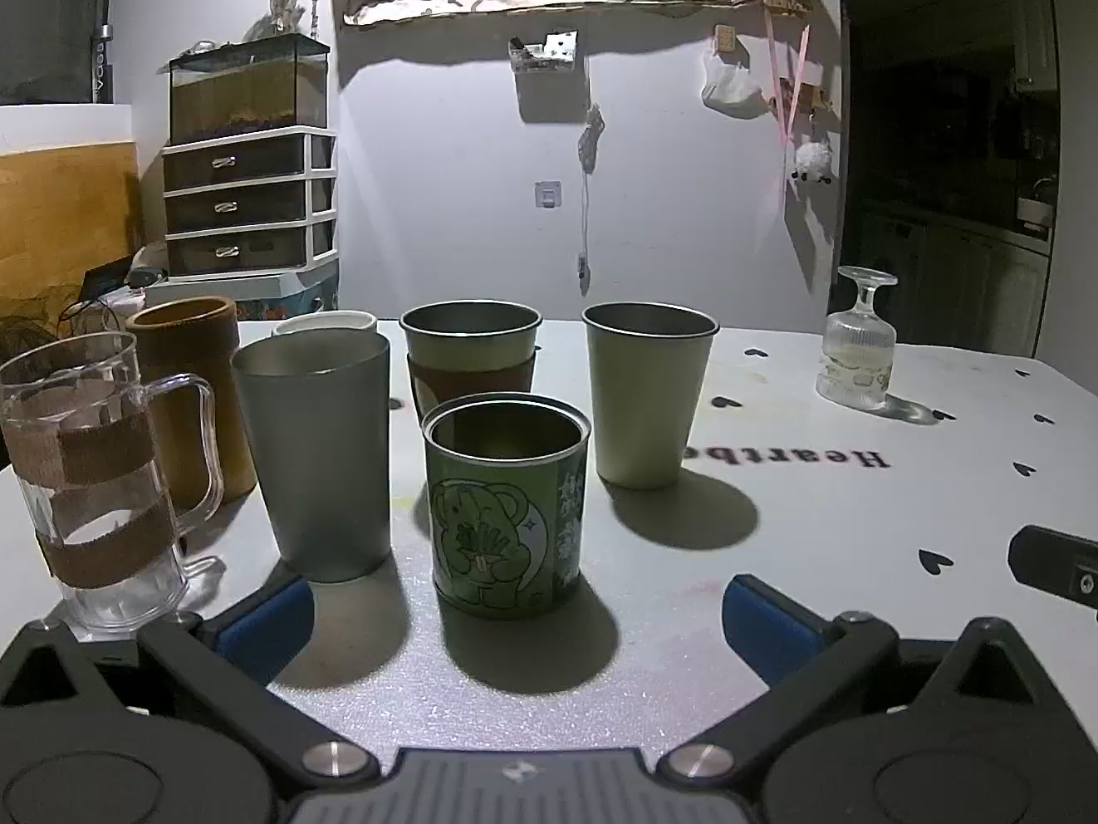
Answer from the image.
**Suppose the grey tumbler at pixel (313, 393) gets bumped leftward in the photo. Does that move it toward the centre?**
No

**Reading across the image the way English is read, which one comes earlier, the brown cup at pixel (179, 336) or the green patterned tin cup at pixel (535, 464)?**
The brown cup

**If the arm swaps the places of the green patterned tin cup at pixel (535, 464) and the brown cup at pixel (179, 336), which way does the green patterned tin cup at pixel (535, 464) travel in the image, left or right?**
Left

